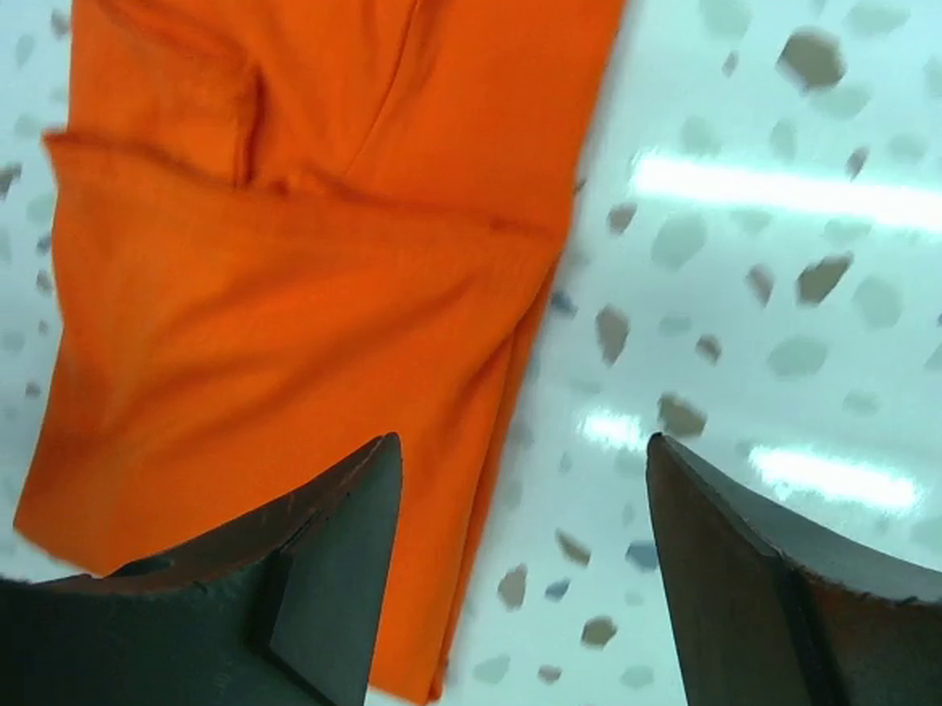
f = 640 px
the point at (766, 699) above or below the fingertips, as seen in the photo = below
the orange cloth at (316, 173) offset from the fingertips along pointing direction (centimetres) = 13.0
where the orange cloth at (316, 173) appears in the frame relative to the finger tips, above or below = above
